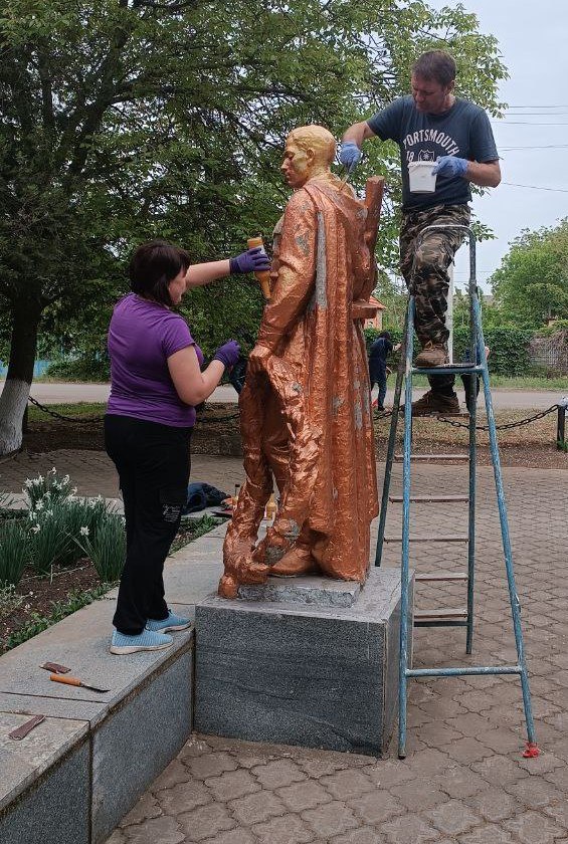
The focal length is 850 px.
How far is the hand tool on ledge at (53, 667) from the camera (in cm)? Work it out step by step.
Opposite edges: (42, 664), (70, 672)
Actual size ≈ 10.5 cm
Size in the image = √((70 - 42)² + (672 - 664)²) = 29 px
Depth = focal length × actual size / size in the image = 850 × 10.5 / 29 = 307.8 cm
